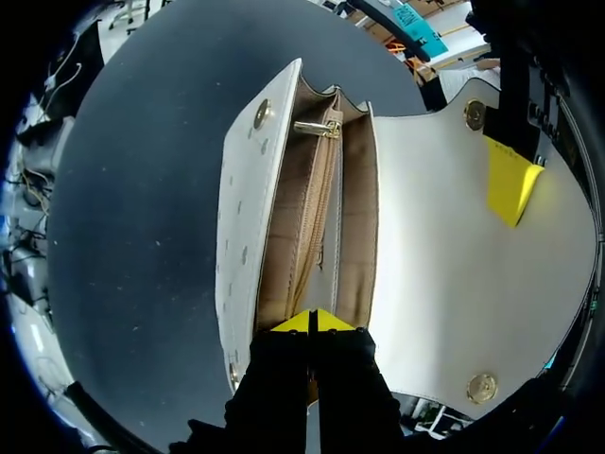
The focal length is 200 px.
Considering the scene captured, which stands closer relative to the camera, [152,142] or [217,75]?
[152,142]

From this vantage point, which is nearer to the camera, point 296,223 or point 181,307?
point 296,223

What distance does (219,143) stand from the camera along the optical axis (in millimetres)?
168

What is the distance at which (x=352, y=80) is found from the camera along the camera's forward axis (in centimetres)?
27.3

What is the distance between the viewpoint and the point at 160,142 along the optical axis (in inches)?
5.28

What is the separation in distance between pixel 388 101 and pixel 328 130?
0.361 m

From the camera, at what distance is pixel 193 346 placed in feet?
0.481

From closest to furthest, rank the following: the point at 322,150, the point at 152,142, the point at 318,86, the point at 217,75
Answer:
1. the point at 322,150
2. the point at 152,142
3. the point at 217,75
4. the point at 318,86

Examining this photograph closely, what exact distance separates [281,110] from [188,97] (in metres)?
0.163

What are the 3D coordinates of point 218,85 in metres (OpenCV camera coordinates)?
(-0.107, -0.169, 0.161)

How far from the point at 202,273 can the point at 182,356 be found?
0.092 m

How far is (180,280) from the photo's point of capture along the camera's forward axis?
14.7cm

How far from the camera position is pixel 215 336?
0.524ft

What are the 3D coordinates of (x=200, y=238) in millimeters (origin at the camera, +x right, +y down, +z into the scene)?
(-101, 4, 160)

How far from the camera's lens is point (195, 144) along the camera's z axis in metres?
0.154

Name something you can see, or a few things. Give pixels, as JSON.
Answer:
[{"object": "dark table", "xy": [142, 190]}, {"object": "white bag", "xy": [241, 235]}]

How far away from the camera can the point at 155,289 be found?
0.133 meters
